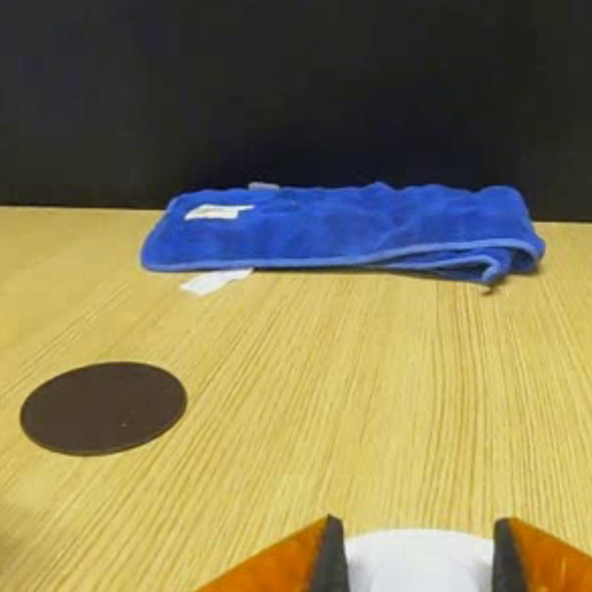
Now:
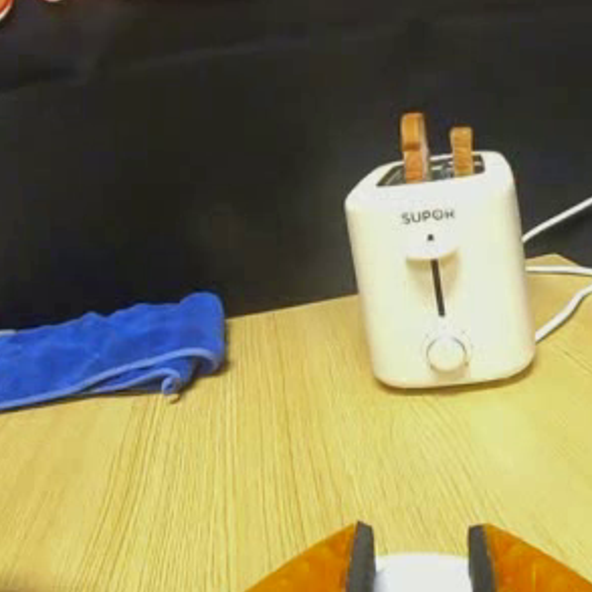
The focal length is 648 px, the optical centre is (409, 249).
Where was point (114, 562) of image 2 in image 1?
[470, 472]
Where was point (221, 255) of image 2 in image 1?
[527, 154]
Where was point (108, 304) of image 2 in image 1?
[396, 178]
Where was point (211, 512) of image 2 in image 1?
[578, 421]
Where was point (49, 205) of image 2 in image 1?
[368, 64]
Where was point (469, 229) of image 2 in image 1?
out of view
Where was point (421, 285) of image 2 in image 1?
out of view
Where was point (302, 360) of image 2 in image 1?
out of view
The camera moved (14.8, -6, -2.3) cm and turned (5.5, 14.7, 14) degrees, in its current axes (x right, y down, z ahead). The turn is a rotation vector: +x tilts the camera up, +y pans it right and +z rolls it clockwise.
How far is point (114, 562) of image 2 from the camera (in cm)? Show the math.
In image 1: (470, 472)
Lens distortion: too large to triangulate
Depth ≈ 29.0 cm
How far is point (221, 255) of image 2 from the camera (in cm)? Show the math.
In image 1: (527, 154)
Lens distortion: too large to triangulate
Depth ≈ 68.2 cm
